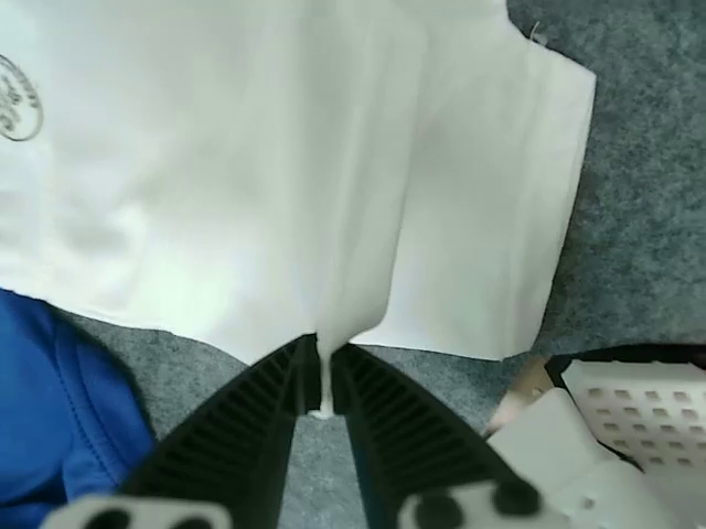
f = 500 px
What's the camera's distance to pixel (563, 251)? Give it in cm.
19.9 cm

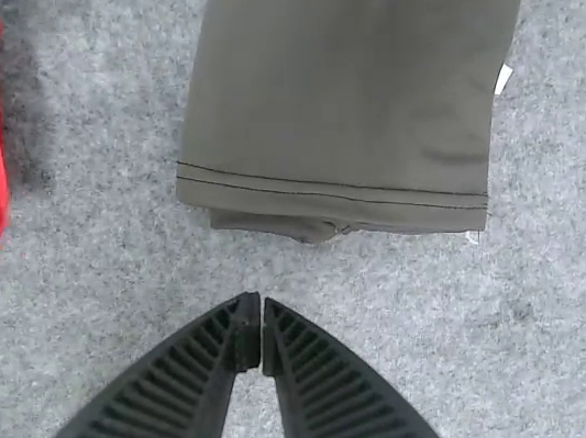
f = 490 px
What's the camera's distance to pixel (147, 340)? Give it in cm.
27.0 cm

